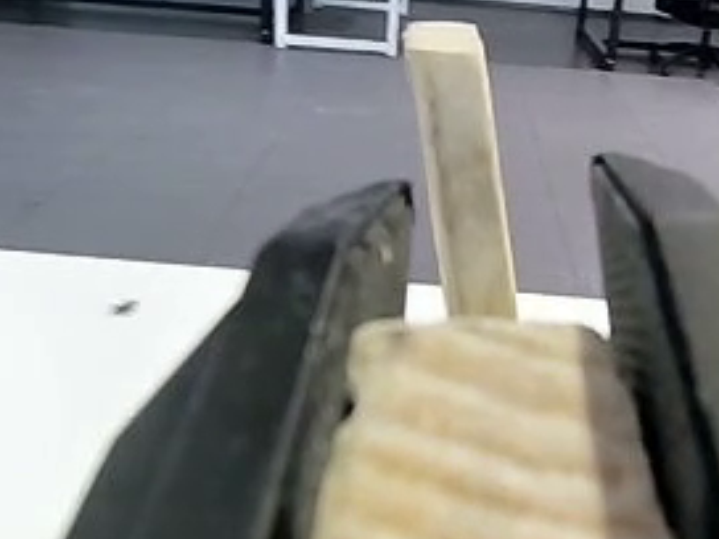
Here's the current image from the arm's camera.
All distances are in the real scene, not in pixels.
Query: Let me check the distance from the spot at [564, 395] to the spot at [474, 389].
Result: about 8 millimeters
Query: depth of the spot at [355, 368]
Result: about 75 millimeters
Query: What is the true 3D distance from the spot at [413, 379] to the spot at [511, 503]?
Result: about 14 millimeters
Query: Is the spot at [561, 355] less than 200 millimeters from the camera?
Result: yep
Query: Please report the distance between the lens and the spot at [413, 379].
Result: about 75 millimeters
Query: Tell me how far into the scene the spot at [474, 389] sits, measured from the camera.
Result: about 74 millimeters
